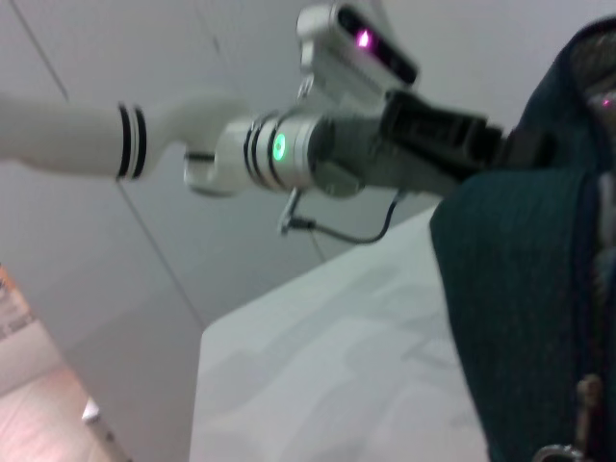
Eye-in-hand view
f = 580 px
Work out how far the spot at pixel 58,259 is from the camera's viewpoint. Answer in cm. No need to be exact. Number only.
157
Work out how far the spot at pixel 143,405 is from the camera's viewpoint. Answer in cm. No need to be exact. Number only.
170
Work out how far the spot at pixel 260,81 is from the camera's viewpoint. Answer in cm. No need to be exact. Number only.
151
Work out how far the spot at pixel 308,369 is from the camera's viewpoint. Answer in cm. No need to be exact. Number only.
52
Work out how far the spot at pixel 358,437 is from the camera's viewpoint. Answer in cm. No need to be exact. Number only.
41
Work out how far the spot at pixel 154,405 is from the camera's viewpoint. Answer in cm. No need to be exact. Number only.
170
